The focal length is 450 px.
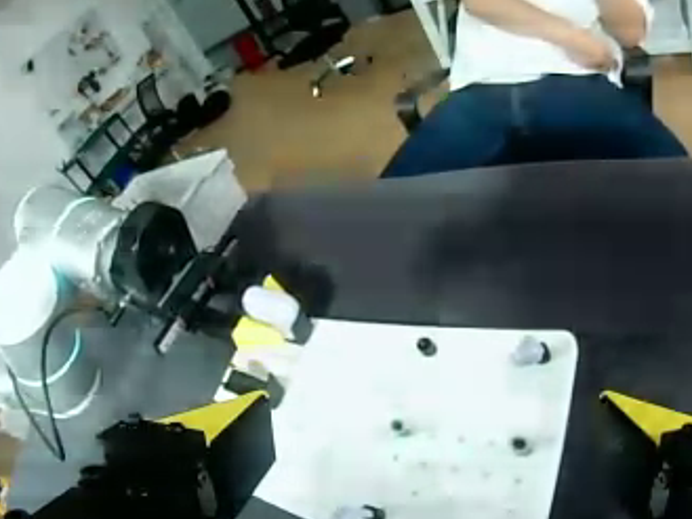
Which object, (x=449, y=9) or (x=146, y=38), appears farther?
(x=146, y=38)

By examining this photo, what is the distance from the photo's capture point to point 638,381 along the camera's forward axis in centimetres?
21.2

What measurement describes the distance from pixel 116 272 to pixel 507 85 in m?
0.852

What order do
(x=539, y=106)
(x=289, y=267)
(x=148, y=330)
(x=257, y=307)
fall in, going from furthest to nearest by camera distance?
(x=539, y=106), (x=148, y=330), (x=289, y=267), (x=257, y=307)

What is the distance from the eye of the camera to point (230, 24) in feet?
12.943

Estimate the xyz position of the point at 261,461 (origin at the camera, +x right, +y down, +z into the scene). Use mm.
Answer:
(-24, 52, 107)

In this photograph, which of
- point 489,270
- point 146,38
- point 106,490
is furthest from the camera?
point 146,38

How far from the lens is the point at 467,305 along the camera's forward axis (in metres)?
0.319

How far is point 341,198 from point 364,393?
257 millimetres

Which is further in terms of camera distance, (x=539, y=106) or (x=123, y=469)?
(x=539, y=106)

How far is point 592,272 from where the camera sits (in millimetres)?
276

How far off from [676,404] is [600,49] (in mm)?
877

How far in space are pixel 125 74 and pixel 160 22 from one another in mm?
707

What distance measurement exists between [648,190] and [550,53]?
0.697m

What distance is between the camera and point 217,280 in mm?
403

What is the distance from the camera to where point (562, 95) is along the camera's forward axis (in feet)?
2.510

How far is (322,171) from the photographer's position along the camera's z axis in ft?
7.153

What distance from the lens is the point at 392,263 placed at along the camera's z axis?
0.391 metres

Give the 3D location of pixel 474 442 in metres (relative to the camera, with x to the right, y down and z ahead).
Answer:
(0.072, 0.111, 0.244)

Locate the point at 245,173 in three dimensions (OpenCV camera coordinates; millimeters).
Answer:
(-639, -521, 2688)

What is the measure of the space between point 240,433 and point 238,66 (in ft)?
16.496

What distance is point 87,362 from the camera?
1.995ft
